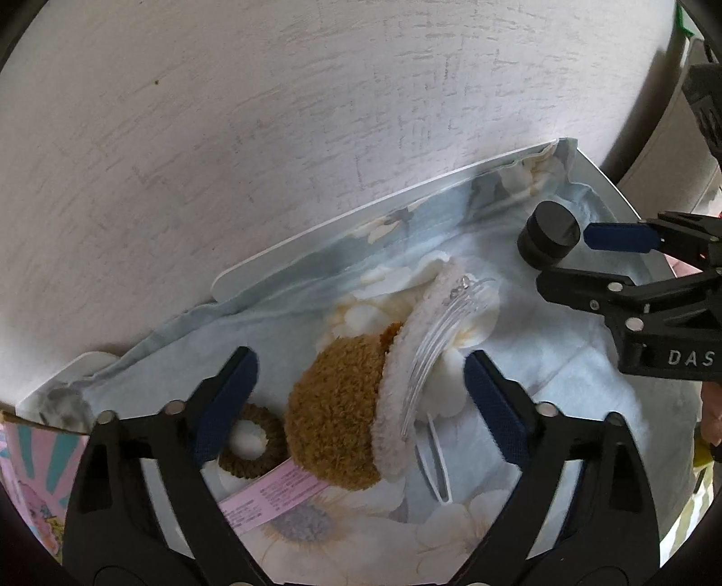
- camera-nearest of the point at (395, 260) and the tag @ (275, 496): the tag @ (275, 496)
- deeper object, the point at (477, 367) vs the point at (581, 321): the point at (581, 321)
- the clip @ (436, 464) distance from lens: 0.112 m
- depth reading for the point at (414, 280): 0.154 m
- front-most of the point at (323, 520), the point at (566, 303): the point at (323, 520)
